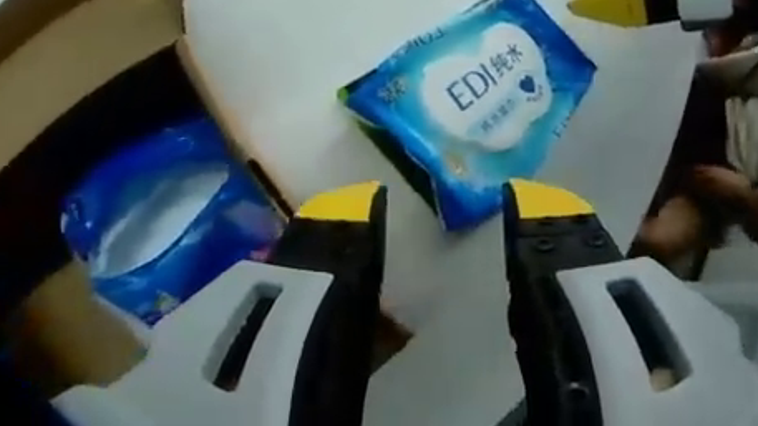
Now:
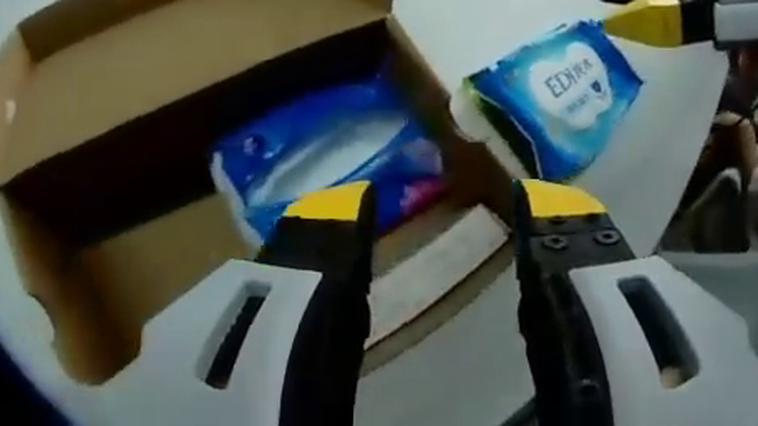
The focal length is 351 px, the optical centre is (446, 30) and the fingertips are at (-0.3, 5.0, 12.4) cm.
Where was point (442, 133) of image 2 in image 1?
[268, 189]
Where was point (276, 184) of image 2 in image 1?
[109, 254]
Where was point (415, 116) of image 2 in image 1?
[235, 167]
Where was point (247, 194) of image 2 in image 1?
[89, 264]
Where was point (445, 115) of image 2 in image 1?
[254, 171]
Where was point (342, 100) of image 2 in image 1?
[155, 151]
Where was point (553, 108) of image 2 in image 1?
[457, 127]
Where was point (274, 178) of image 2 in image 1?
[105, 247]
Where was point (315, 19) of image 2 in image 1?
[115, 50]
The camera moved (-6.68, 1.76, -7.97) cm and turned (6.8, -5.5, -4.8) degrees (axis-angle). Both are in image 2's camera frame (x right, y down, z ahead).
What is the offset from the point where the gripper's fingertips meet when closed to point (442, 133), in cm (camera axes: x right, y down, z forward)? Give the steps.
Same point in image 1: (268, 189)
Lens distortion: too large to triangulate
Estimated depth: about 20.1 cm
Right of the camera: about -0.3 cm
Down from the camera: about 6.1 cm
Offset = (right, down, depth) - fingertips = (-0.3, 6.1, 20.1) - (-0.3, 5.0, 12.4) = (0.0, 1.1, 7.7) cm
Is that point where the fingertips would close? no
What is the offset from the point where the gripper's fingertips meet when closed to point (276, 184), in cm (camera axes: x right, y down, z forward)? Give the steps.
Same point in image 1: (109, 254)
Lens distortion: too large to triangulate
Estimated depth: about 15.9 cm
Right of the camera: about -9.1 cm
Down from the camera: about 8.3 cm
Offset = (right, down, depth) - fingertips = (-9.1, 8.3, 15.9) - (-0.3, 5.0, 12.4) = (-8.8, 3.3, 3.5) cm
Is that point where the fingertips would close? no
